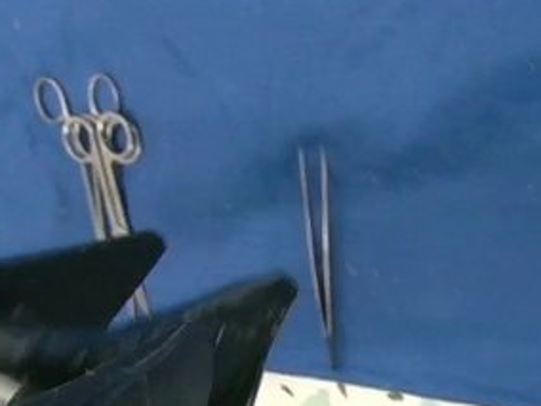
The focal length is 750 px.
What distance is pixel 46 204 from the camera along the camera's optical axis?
1.767 feet

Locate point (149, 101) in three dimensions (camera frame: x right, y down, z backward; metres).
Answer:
(-0.068, -0.058, -0.458)

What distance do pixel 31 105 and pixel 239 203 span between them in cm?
17.4

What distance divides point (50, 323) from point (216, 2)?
0.185 m

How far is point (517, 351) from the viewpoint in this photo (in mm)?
357

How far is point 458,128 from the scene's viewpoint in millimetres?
339

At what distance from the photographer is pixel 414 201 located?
36.9cm

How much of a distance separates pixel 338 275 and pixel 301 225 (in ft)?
0.109

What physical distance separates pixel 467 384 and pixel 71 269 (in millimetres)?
200

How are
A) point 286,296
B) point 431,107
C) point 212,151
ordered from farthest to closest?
1. point 212,151
2. point 431,107
3. point 286,296

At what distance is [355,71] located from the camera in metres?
0.362

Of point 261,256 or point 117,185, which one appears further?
point 117,185

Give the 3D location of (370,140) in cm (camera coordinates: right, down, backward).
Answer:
(4.9, -3.1, -36.6)

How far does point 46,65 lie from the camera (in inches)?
19.87

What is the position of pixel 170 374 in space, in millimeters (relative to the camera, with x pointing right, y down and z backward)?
(-16, 28, -128)

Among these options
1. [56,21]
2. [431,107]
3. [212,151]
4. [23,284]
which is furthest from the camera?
[56,21]

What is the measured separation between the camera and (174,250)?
0.473m

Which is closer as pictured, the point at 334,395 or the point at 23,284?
the point at 23,284

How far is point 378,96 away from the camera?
0.357 metres

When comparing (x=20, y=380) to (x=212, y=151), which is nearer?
(x=20, y=380)

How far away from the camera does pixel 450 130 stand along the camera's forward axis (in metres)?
0.341

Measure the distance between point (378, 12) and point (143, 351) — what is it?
26.0cm

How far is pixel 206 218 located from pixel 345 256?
0.300 feet
